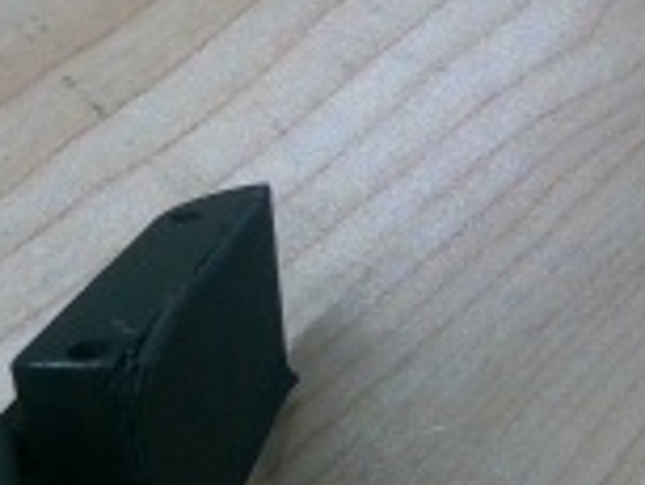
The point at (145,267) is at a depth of 8.3 cm.
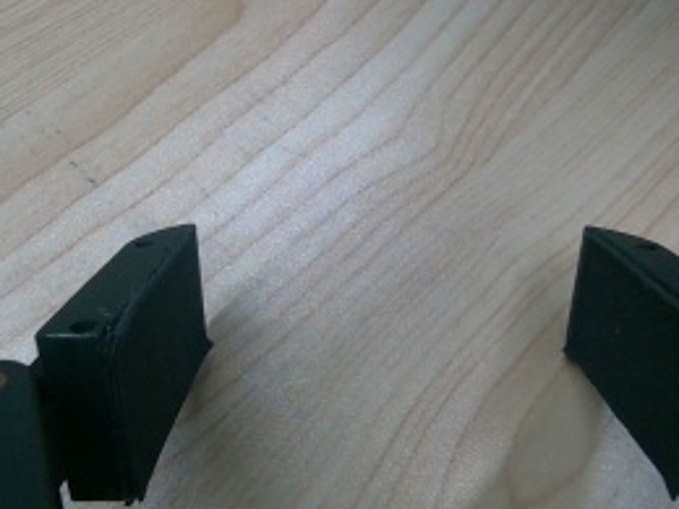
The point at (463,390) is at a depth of 10.5 cm.
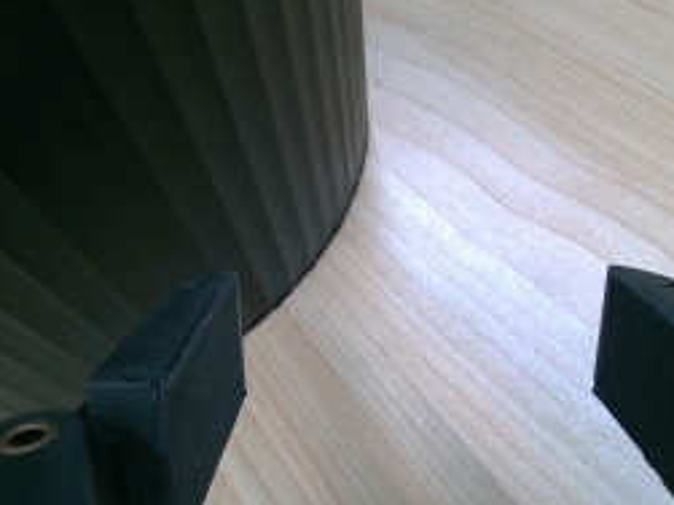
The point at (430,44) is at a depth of 21.6 cm.
